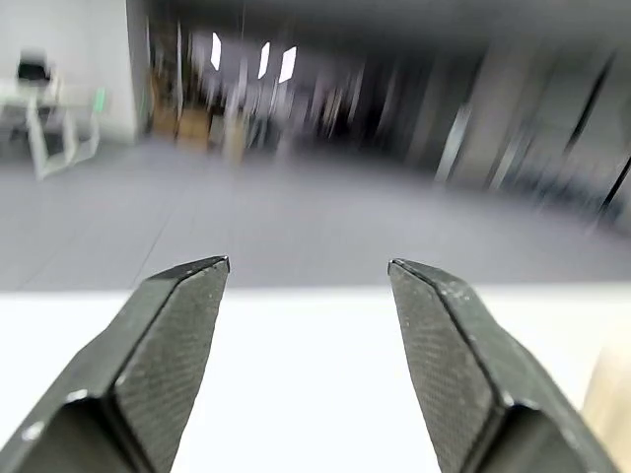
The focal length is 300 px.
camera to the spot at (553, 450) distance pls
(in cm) Relative to the camera, the spot at (553, 450) sits at a depth of 7.0 centimetres.
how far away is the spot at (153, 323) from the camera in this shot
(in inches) The z-distance from the camera to the spot at (153, 323) is 2.4 inches.
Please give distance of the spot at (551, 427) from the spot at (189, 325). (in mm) The straight-line distance between the spot at (551, 427) and the spot at (189, 325) is 89 millimetres.
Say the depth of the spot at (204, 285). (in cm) Measured from the camera, the spot at (204, 285) is 8.2 centimetres away.
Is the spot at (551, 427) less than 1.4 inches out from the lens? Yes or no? No.
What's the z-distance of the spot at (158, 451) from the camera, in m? The distance from the camera to the spot at (158, 451) is 0.064 metres.
